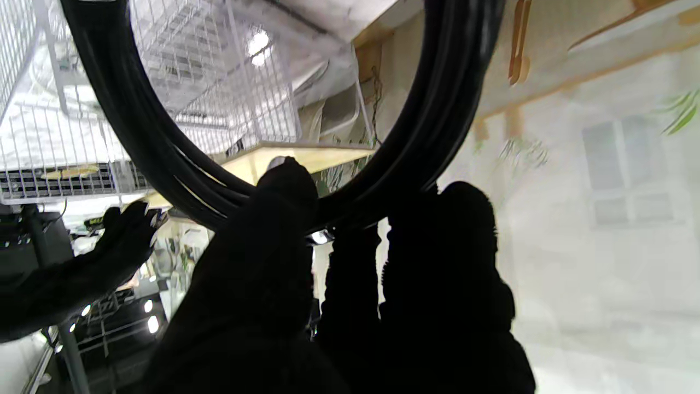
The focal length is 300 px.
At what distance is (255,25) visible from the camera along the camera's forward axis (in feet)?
1.149

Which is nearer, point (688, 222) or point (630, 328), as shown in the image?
point (688, 222)

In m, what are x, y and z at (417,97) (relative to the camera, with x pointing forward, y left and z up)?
(0.089, -0.022, 0.033)

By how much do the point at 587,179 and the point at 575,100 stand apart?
0.122 metres

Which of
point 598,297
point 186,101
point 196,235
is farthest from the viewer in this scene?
point 196,235

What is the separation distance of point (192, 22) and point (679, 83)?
0.597 m

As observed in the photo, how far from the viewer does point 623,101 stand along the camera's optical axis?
0.405 metres

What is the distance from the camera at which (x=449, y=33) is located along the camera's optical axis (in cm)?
7.9

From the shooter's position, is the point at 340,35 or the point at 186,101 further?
the point at 186,101

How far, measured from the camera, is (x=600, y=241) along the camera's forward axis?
429 millimetres

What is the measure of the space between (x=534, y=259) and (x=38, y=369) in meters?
6.190

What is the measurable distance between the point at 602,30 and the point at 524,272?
381 millimetres

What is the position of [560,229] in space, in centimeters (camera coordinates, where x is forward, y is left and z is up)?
(46.7, -34.1, -3.1)

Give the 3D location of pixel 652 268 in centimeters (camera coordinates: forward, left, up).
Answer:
(38.7, -40.8, -7.8)

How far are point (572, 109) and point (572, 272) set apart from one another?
24.8 cm

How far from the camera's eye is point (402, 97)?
716mm

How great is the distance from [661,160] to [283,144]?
47.7cm

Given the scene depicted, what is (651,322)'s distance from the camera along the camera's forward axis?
0.390 metres

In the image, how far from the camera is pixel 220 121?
0.659 metres

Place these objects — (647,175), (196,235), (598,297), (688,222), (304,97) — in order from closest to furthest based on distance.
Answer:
(688,222) → (647,175) → (598,297) → (304,97) → (196,235)

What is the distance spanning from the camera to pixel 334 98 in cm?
91.4

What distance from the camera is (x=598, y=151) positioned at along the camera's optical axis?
0.427 metres

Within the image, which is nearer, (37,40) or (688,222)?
(37,40)
